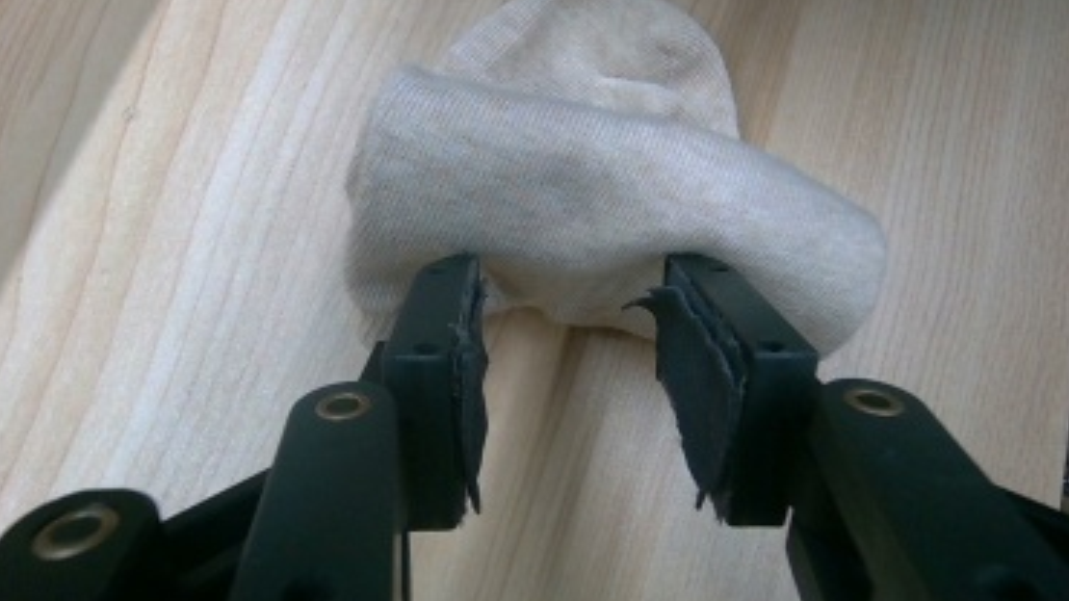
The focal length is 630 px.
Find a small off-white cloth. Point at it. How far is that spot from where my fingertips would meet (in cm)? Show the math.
Where the fingertips would meet: at (556, 287), depth ≈ 10.8 cm
Small off-white cloth: at (553, 157), depth ≈ 9.7 cm
Forward = object depth − fingertip depth = 9.7 − 10.8 = -1.1 cm
Right of the fingertips ≈ -0.1 cm
Down from the fingertips ≈ -2.0 cm
Total distance = √(forward² + right² + down²) = √((-1.1)² + (-0.1)² + (-2.0)²) = 2.3 cm
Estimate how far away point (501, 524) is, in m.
0.133
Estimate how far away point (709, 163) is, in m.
0.098
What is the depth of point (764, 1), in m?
0.165
